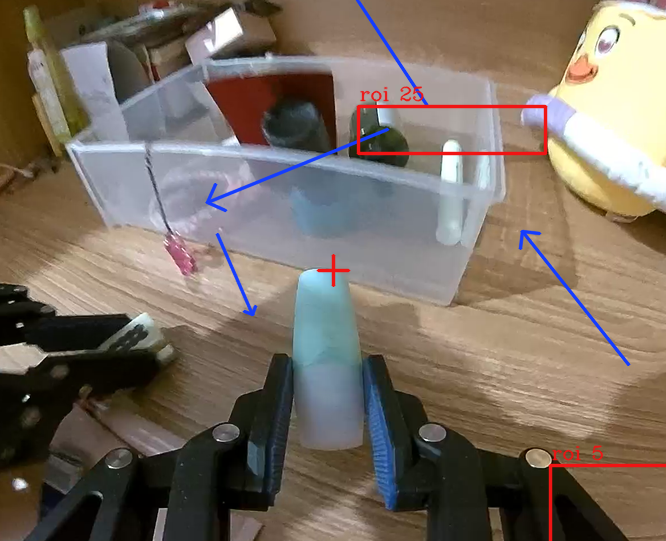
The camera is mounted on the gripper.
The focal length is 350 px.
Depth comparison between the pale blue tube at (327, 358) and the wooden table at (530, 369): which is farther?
the wooden table
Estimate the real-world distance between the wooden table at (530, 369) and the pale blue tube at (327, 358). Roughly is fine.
10 cm
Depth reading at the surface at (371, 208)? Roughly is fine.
14 cm
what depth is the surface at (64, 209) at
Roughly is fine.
27 cm
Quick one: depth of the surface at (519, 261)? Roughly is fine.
19 cm
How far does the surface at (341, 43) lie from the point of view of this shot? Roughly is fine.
33 cm
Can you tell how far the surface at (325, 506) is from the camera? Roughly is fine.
11 cm
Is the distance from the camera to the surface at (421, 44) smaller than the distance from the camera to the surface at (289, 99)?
no
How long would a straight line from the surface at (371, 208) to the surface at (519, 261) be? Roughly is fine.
11 cm
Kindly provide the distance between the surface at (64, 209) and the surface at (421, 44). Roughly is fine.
39 cm
